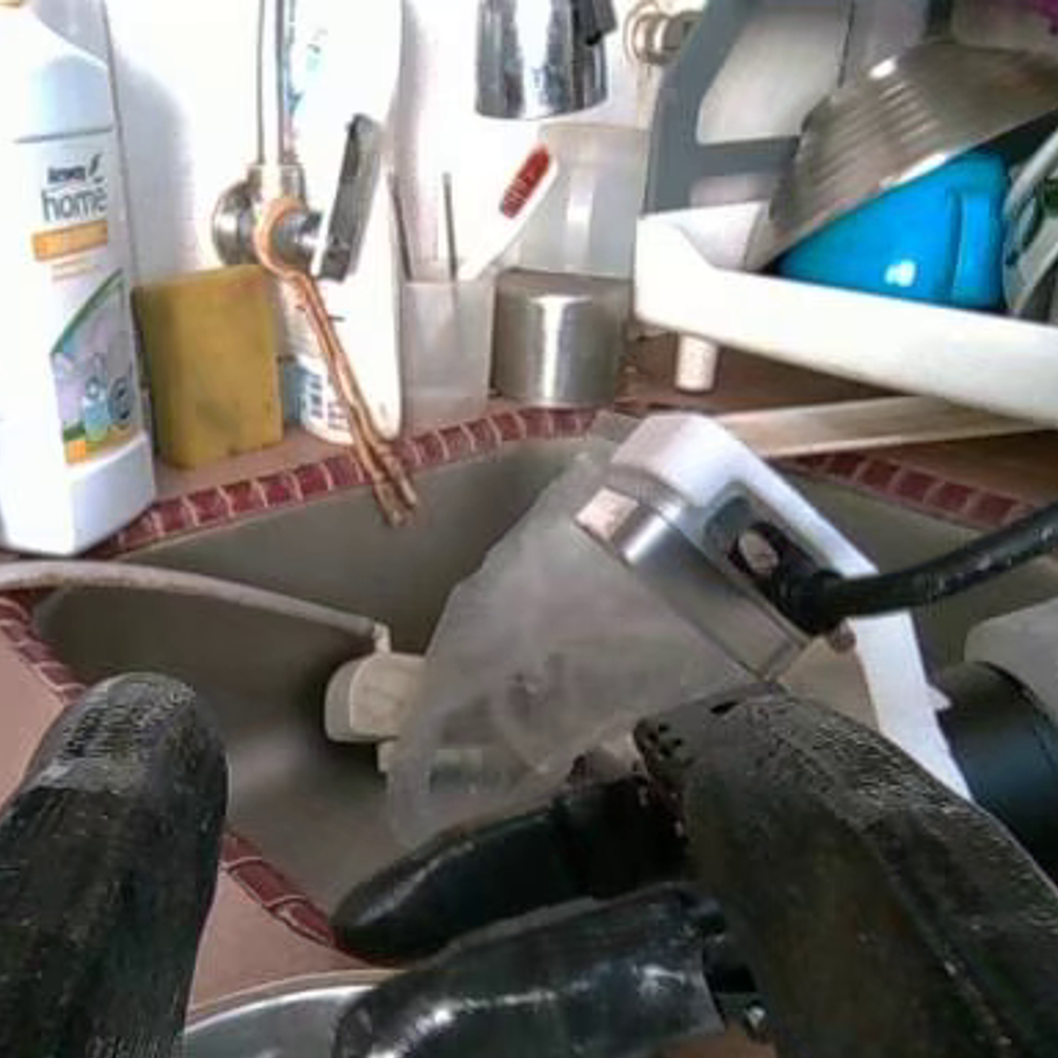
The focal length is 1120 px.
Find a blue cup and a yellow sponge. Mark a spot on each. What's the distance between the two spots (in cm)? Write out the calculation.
Blue cup: at (927, 246), depth ≈ 60.1 cm
Yellow sponge: at (210, 318), depth ≈ 54.7 cm
Offset in the image plane ≈ 38.4 cm
Depth offset = 60.1 - 54.7 = 5.4 cm
Distance = sqrt(offset in the image plane^2 + depth offset^2) = sqrt(38.4^2 + 5.4^2) = 38.8 cm
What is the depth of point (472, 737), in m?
0.543
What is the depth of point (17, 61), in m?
0.391
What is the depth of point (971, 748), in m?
0.204
